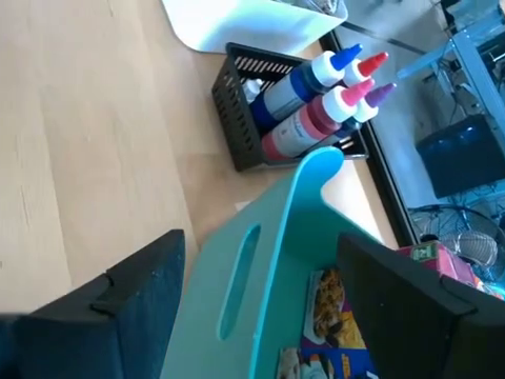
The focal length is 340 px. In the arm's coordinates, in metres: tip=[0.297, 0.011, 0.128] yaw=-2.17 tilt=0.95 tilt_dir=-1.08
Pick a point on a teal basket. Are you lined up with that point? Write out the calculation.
Teal basket: at (221, 310)
Going straight down, the gripper lands at: (124, 298)
Error right in the picture ≈ 0.026 m
Error up in the picture ≈ -0.011 m
Picture right, in the arm's axes = (cos(yaw), sin(yaw)) = (cos(-2.17), sin(-2.17)) = (-0.564, -0.826)
Picture up, in the arm's axes = (-sin(yaw), cos(yaw)) = (0.826, -0.564)
Move = error right × picture right + error up × picture up = 0.026 × (-0.564, -0.826) + (-0.011) × (0.826, -0.564) = (-0.024, -0.015) m
Target = tip + move = (0.297, 0.011) + (-0.024, -0.015) = (0.273, -0.004) m
Length of the move = √((-0.024)² + (-0.015)²) = 0.028 m
Lined up (within 0.02 m)? 0.028 ≥ 0.02, so no
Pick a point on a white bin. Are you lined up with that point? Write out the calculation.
White bin: at (270, 25)
Going straight down, the gripper lands at: (124, 298)
Error right in the picture ≈ 0.089 m
Error up in the picture ≈ 0.257 m
Picture right, in the arm's axes = (cos(yaw), sin(yaw)) = (cos(-2.17), sin(-2.17)) = (-0.564, -0.826)
Picture up, in the arm's axes = (-sin(yaw), cos(yaw)) = (0.826, -0.564)
Move = error right × picture right + error up × picture up = 0.089 × (-0.564, -0.826) + 0.257 × (0.826, -0.564) = (0.162, -0.218) m
Target = tip + move = (0.297, 0.011) + (0.162, -0.218) = (0.459, -0.207) m
Length of the move = √(0.162² + (-0.218)²) = 0.272 m
Lined up (within 0.02 m)? 0.272 ≥ 0.02, so no
